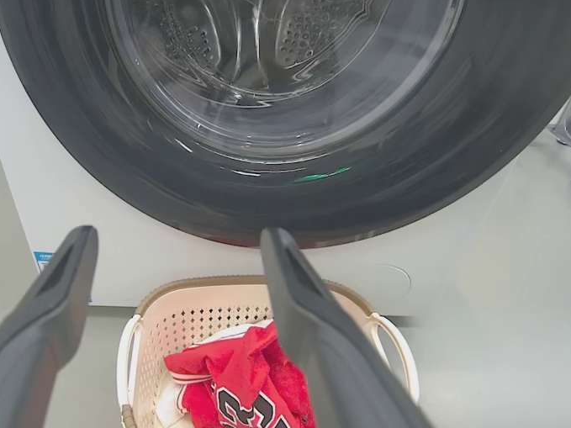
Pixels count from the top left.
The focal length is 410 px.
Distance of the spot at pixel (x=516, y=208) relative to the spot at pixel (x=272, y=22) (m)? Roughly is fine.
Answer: approximately 0.80 metres
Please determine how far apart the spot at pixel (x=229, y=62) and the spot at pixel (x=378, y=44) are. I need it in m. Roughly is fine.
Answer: approximately 0.14 metres
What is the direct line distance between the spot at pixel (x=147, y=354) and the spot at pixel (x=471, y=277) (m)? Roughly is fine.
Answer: approximately 0.58 metres
